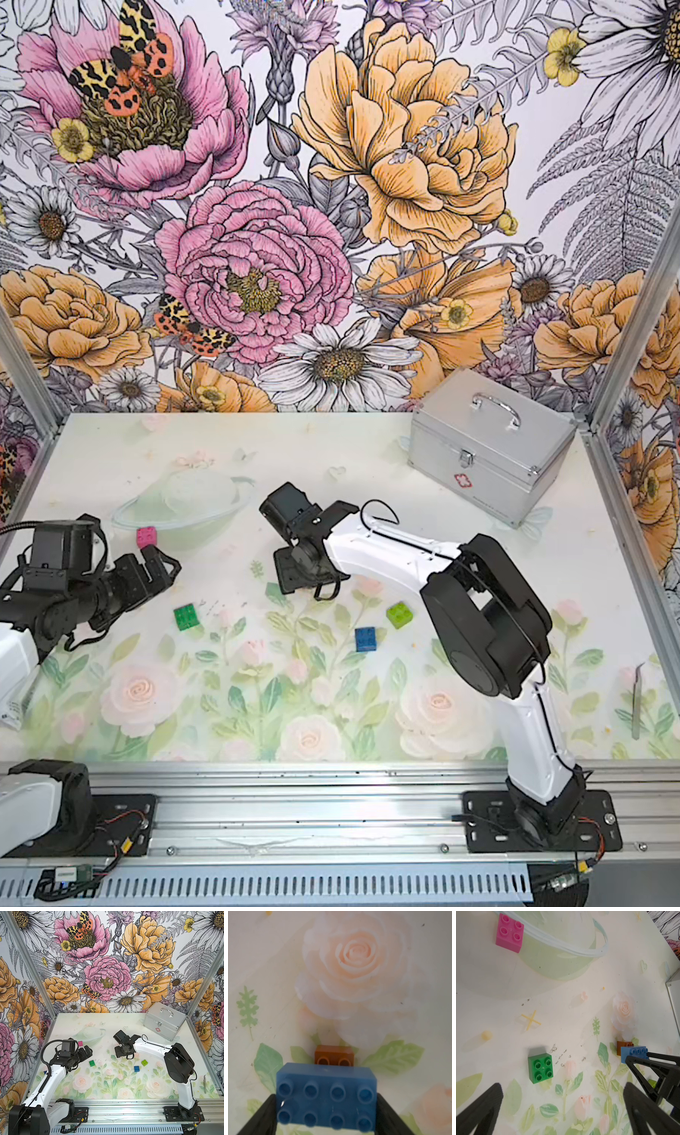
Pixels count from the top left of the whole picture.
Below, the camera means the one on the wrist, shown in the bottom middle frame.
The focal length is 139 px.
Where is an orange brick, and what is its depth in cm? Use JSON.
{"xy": [334, 1055], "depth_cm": 11.4}
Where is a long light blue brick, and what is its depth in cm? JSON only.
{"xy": [326, 1095], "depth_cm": 8.4}
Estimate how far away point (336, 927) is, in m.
0.124
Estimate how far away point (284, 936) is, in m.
0.128
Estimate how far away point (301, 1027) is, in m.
0.132
